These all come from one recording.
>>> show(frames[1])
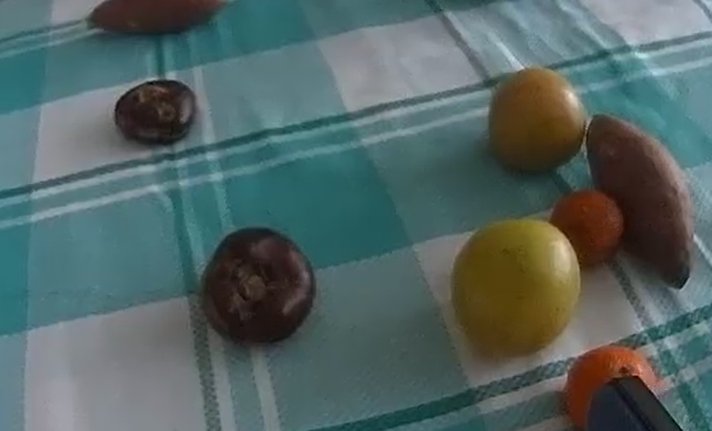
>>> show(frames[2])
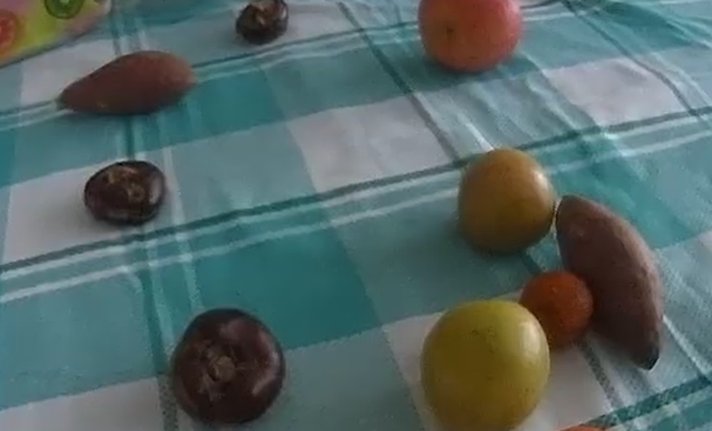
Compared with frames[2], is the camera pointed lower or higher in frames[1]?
lower
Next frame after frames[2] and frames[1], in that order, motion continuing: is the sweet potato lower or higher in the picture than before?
higher
